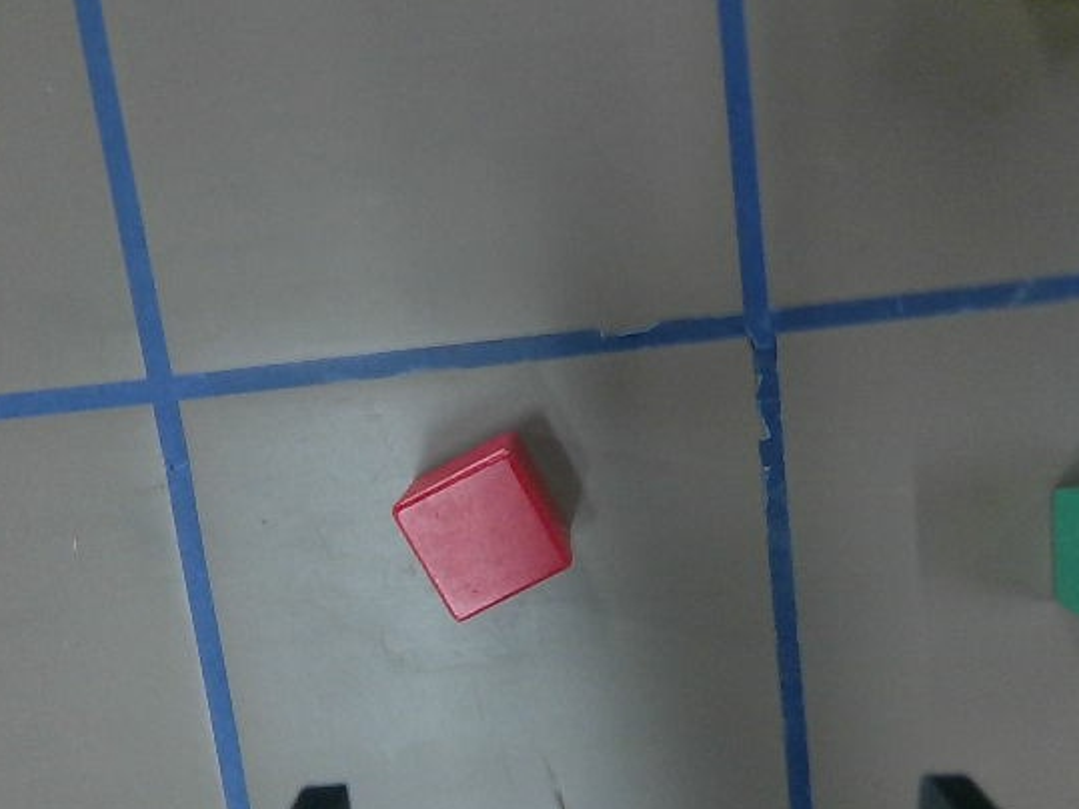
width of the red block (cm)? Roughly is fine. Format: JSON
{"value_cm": 5}
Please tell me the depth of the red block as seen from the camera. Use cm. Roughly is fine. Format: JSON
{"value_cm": 33}
